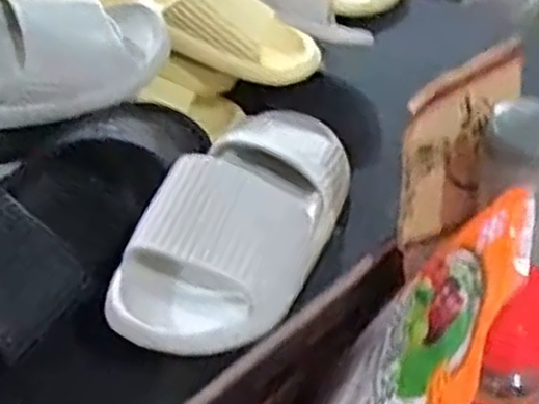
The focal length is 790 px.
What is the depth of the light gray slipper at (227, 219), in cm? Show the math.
Edges: (297, 112), (168, 353)
True span parallel to the image plane ≈ 20.7 cm
Apparent span = sqrt((297 - 168)^2 + (353 - 112)^2) = 273 px
Distance from the camera = focal length * true span / apparent span = 790 * 20.7 / 273 = 59.9 cm
